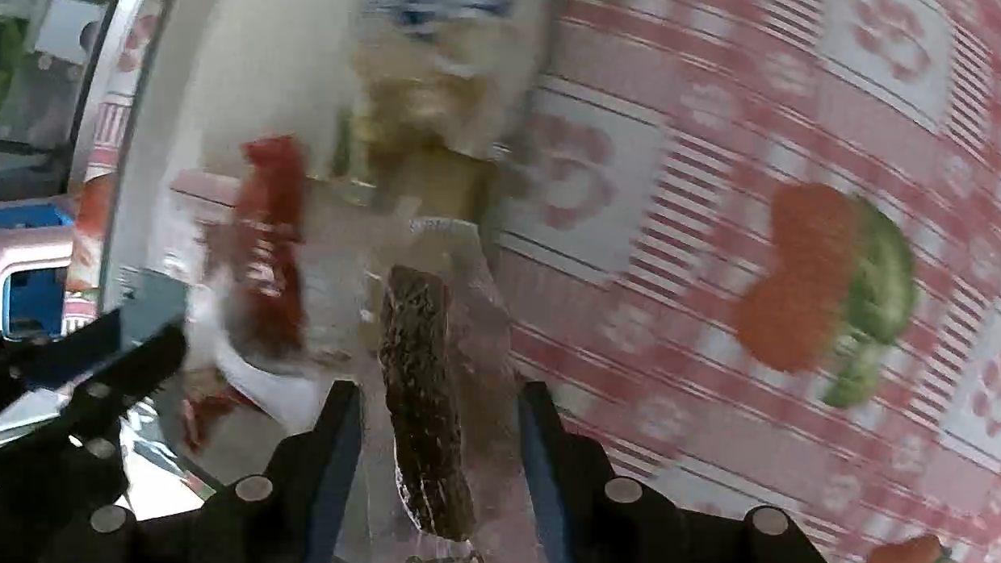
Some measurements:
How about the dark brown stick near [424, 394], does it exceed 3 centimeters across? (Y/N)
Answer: N
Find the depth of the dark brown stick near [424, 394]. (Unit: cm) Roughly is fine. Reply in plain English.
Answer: Roughly 12 centimeters from the viewpoint.
